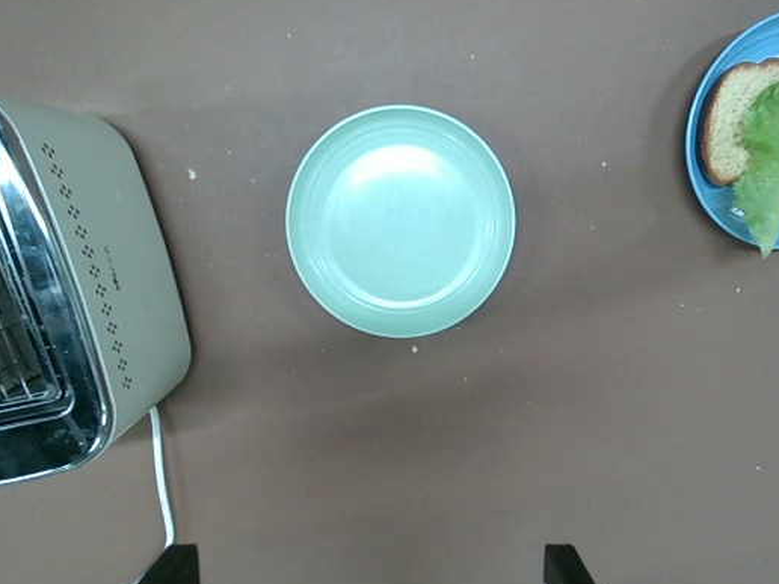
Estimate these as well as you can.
quick check: the toaster located at (x=49, y=275) left or right of the tool tip
Answer in a sentence.
I'd say left.
How far forward is the toaster located at (x=49, y=275), measured from the fingertips along where the gripper points? Measure in cm. Roughly is fine. Tell me briefly.
19 centimetres.
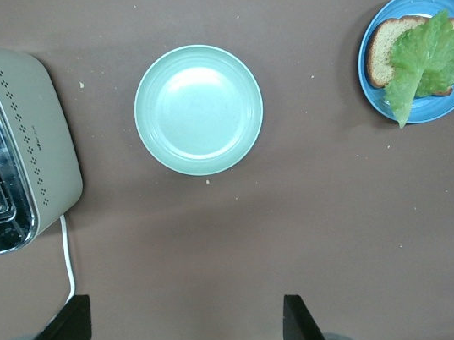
quick check: the toaster located at (x=4, y=142) left or right of the tool tip
Answer in a sentence.
I'd say left.
How far forward is the toaster located at (x=4, y=142), measured from the fingertips along where the gripper points? Measure in cm. Roughly is fine. Tell me briefly.
20 centimetres.
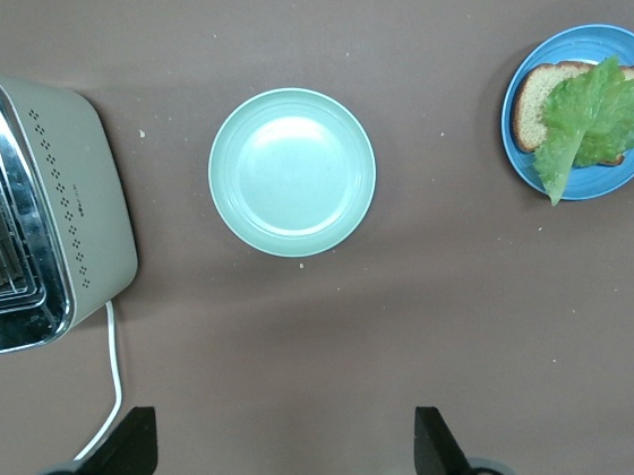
quick check: the toaster located at (x=43, y=245) left or right of the tool tip
Answer in a sentence.
I'd say left.
How far forward is the toaster located at (x=43, y=245), measured from the fingertips along where the gripper points? Measure in cm. Roughly is fine. Tell me briefly.
22 centimetres.
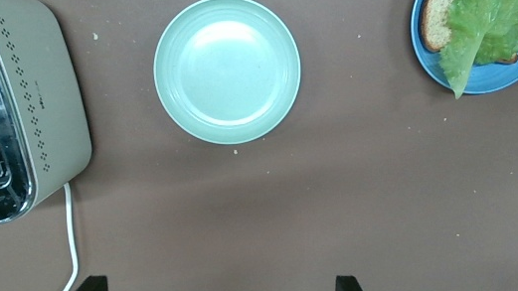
quick check: the toaster located at (x=4, y=103) left or right of the tool tip
Answer in a sentence.
I'd say left.
How far forward is the toaster located at (x=4, y=103), measured from the fingertips along where the gripper points? Measure in cm. Roughly is fine. Tell me briefly.
21 centimetres.
